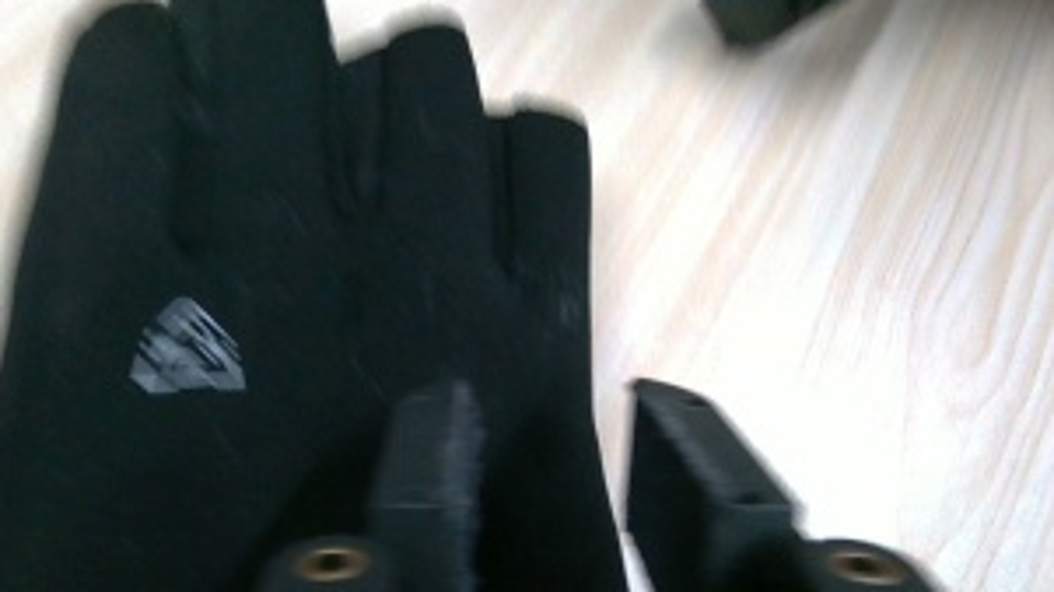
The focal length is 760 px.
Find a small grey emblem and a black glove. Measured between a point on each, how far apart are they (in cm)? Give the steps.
Small grey emblem: pixel (187, 348), depth ≈ 13.5 cm
Black glove: pixel (267, 411), depth ≈ 13.4 cm
Difference in the image plane ≈ 1.9 cm
Depth difference = 13.5 - 13.4 = 0.1 cm
Total distance = sqrt(difference in the image plane^2 + depth difference^2) = sqrt(1.9^2 + 0.1^2) = 1.9 cm
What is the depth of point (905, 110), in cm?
20.3
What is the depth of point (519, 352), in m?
0.141
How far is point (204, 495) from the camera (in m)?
0.123
